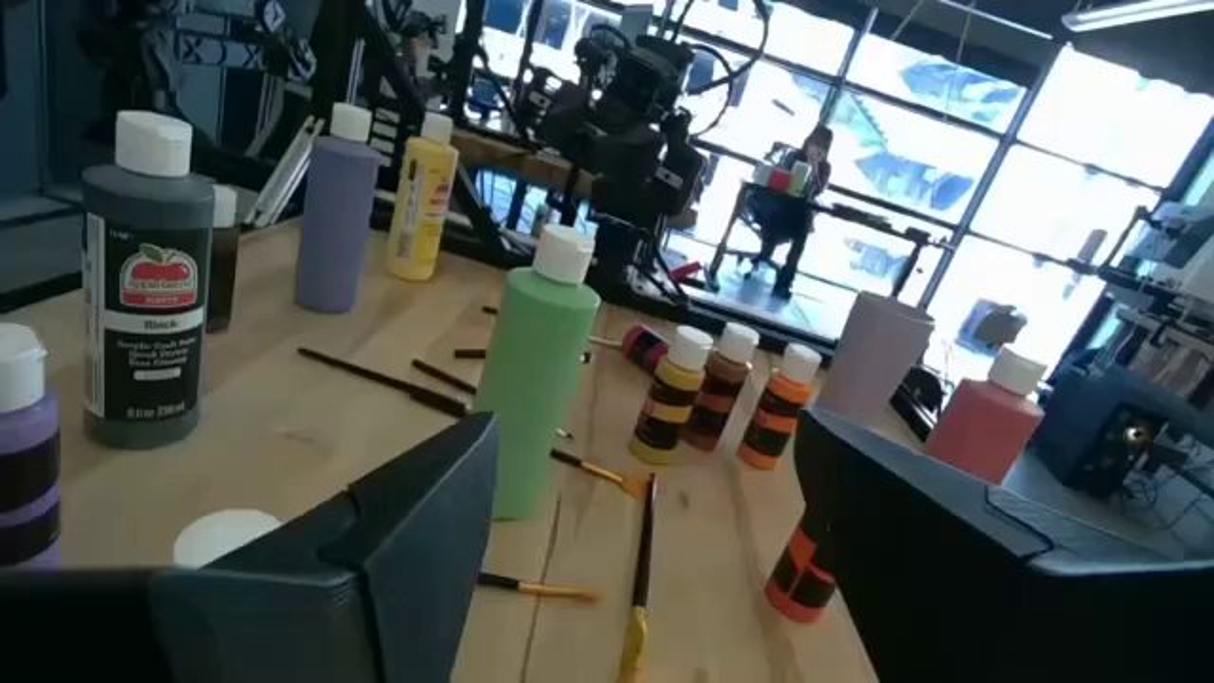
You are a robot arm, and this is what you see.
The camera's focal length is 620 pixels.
### Lit by the same flash from equal distance, which of the small blue bottle located at column 344, row 169 or the cap located at column 154, row 135 would block more of the light? Return JSON.
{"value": "the small blue bottle"}

### If a robot planned a grasp for the small blue bottle located at column 344, row 169 assuming it was the size of the cap located at column 154, row 135, would it overestimate or underestimate the object's width? Return JSON.
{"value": "underestimate"}

### Suppose a robot labels objects in order along a horizontal pass, and the cap located at column 154, row 135 gets an earlier label than the pink bottle located at column 989, row 420. Did it start at the right or left? Return JSON.
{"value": "left"}

### Would it be false to say the pink bottle located at column 989, row 420 is to the right of the small blue bottle located at column 344, row 169 from the camera's view? Return JSON.
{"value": "no"}

### Applying a synthetic depth-of-field filter focused right near the lens, which would lose more detail, the cap located at column 154, row 135 or the small blue bottle located at column 344, row 169? Return JSON.
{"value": "the small blue bottle"}

### If the picture stays fixed, which way must the frame move to put the cap located at column 154, row 135 in the centre, right or left? Return JSON.
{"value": "left"}

